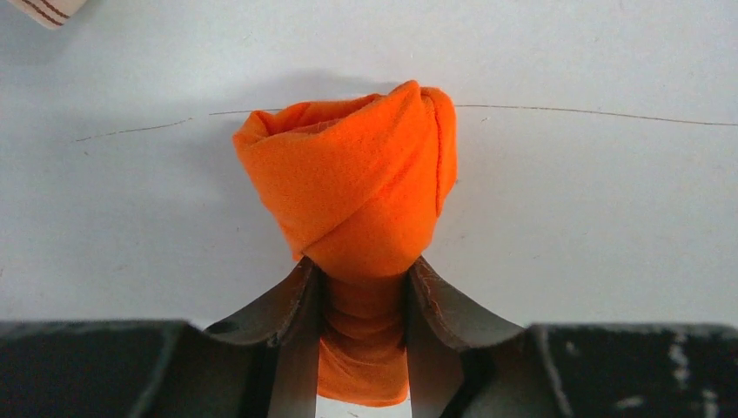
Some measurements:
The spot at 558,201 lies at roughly 0.130 metres from the camera.
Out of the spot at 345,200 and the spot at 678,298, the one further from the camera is the spot at 678,298.
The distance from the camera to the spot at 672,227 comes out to 0.126 metres.
